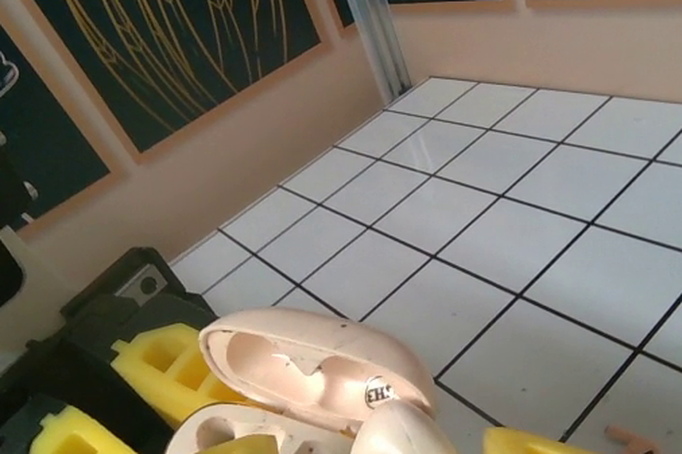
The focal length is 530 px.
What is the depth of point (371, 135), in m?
0.74
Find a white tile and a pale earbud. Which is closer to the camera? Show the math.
White tile: pixel (616, 283), depth ≈ 40.4 cm
Pale earbud: pixel (400, 449), depth ≈ 8.2 cm
Comparison: 8.2 < 40.4
Answer: pale earbud
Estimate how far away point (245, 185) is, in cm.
77.6
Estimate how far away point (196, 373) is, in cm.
13.2
